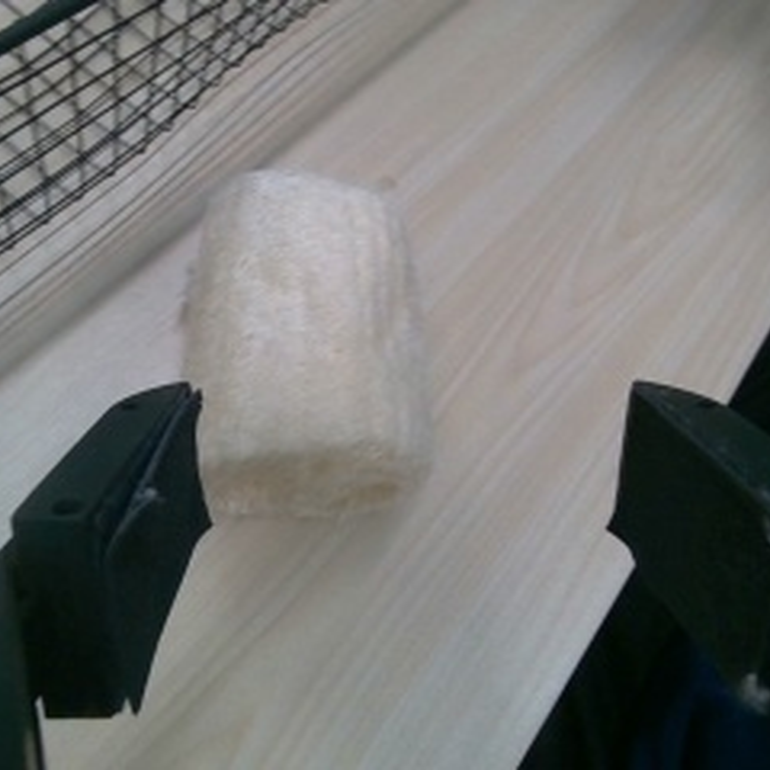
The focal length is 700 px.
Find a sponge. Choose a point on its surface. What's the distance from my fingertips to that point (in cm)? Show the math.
Where the fingertips would meet: at (403, 431), depth ≈ 11.4 cm
Sponge: at (303, 364), depth ≈ 15.5 cm
Forward = object depth − fingertip depth = 15.5 − 11.4 = 4.1 cm
Right of the fingertips ≈ -1.9 cm
Down from the fingertips ≈ -1.2 cm
Distance = √(forward² + right² + down²) = √(4.1² + (-1.9)² + (-1.2)²) = 4.7 cm
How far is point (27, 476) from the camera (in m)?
0.189
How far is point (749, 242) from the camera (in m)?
0.301
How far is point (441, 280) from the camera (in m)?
0.248
